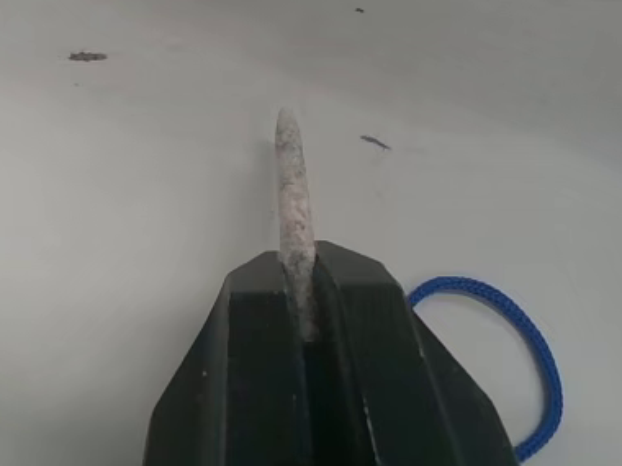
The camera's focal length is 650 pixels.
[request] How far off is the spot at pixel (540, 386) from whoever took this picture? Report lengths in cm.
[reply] 11.4
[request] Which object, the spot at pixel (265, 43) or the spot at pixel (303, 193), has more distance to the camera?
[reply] spot at pixel (265, 43)
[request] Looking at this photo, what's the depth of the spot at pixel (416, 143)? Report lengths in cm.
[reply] 13.7
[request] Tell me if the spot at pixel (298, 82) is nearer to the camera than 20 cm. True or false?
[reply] True.
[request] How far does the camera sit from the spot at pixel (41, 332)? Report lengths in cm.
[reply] 10.2
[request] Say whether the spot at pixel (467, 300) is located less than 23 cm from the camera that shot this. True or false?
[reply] True.
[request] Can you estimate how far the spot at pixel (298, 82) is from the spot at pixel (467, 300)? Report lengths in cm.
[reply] 6.0
